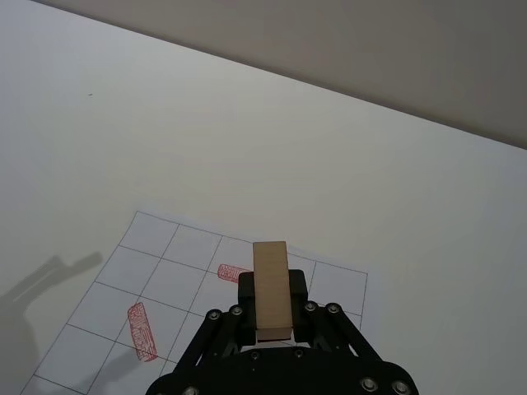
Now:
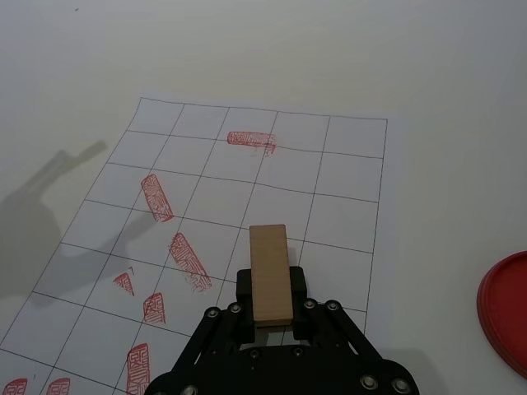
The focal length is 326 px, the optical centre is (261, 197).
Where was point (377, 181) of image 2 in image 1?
hidden
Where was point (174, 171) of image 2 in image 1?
[162, 302]
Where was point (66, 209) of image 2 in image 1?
[46, 330]
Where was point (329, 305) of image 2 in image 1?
on the gripper
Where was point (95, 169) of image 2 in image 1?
[82, 287]
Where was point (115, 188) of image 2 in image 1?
[101, 313]
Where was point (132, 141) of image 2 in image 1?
[124, 259]
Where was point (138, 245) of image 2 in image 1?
[118, 385]
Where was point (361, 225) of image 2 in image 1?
out of view
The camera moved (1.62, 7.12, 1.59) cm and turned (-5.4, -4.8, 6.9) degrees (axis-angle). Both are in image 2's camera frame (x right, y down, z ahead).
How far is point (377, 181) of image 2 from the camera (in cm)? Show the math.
Same point in image 1: hidden, so can't triangulate
Estimated depth ≈ 18.7 cm
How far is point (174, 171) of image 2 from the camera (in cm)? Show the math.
Same point in image 1: (162, 302)
Lens distortion: small
Without the rotation = (162, 302) rotated by (5.4, 4.8, -6.9) degrees = (204, 276)
Parallax in y = 276 - 171 = 105 px
Pixels from centre = 276 - 197 = 79 px
Depth = (focal length · move down - pixels from centre · move ahead) / parallax = (326 · 7.12 - 79 · 1.59) / 105 = (2321.12 - 125.61) / 105 = 2195.51 / 105 = 20.9 cm
